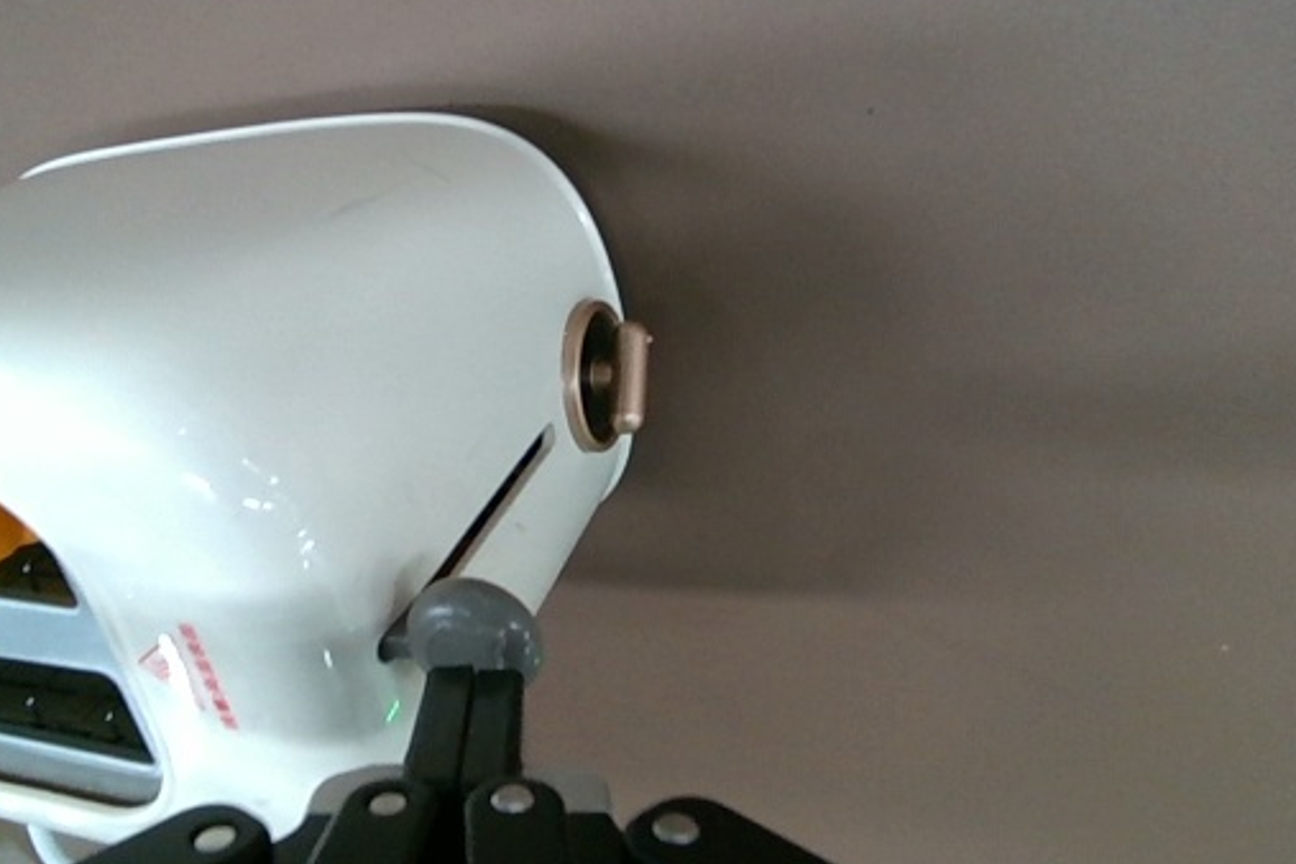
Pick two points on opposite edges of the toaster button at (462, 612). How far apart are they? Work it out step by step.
Real span ≈ 1.4 cm
Edges: (458, 665), (465, 578)
Apparent span = √((465 - 458)² + (665 - 578)²) = 87 px
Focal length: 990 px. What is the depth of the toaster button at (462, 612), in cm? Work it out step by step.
Distance = focal length × real span / apparent span = 990 × 1.4 / 87 = 15.9 cm
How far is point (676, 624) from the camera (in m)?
0.34
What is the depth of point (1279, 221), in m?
0.22
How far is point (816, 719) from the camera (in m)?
0.34
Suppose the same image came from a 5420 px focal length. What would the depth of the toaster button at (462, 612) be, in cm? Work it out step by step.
Distance = focal length × real span / apparent span = 5420 × 1.4 / 87 = 87.2 cm
